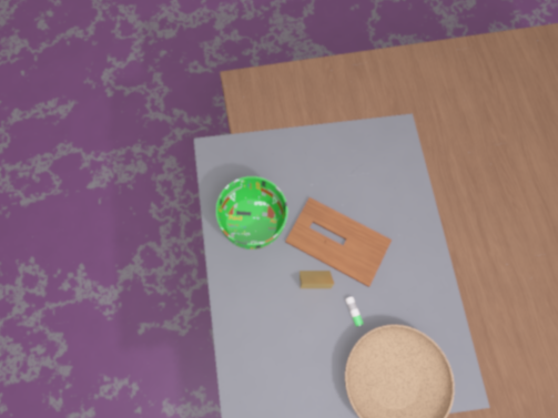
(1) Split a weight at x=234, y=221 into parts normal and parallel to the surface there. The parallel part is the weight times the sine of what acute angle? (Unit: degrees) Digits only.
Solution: 0
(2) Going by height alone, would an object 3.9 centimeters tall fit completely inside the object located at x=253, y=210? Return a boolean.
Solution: True
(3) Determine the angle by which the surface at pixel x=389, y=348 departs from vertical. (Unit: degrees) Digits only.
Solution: 62
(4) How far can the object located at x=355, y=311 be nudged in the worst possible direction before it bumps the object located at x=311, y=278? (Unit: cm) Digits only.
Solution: 3.1
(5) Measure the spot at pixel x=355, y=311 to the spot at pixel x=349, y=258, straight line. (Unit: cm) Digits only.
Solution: 9.4
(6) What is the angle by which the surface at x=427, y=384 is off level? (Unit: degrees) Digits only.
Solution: 29
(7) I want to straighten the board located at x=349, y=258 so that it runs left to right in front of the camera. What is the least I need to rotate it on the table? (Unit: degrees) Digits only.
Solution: 28
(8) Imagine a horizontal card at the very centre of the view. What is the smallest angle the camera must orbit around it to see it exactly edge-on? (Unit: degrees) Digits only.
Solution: 72
